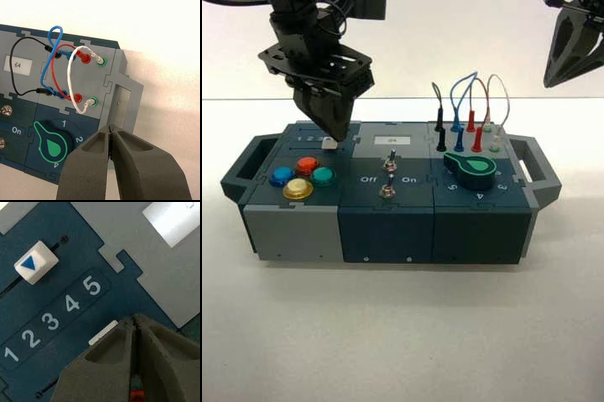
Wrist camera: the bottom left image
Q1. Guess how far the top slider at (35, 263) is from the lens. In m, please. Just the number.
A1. 0.141

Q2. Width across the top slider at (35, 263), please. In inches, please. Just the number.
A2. 0.8

